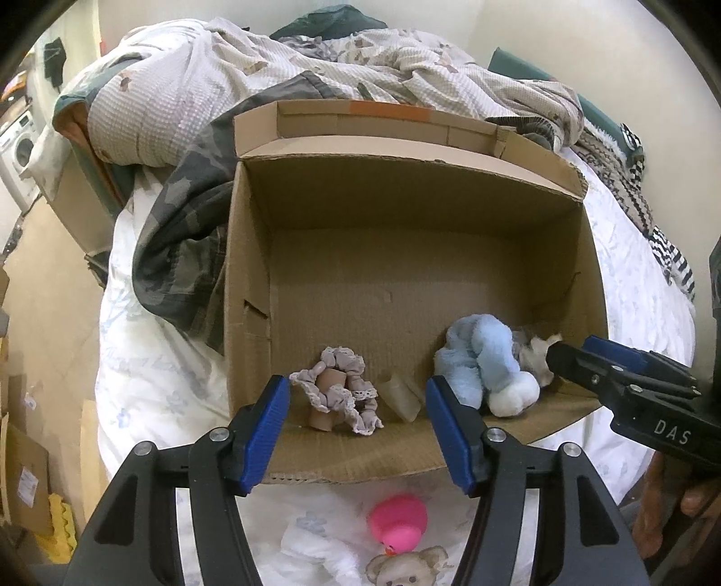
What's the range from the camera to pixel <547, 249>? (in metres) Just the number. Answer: 0.235
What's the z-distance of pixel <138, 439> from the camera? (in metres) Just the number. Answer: 0.172
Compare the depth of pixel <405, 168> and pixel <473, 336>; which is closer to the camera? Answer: pixel <405, 168>
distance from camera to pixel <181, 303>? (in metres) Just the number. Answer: 0.192
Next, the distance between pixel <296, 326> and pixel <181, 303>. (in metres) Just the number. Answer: 0.100
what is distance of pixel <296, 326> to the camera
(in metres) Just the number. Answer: 0.229
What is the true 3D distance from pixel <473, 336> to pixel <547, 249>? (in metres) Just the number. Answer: 0.136
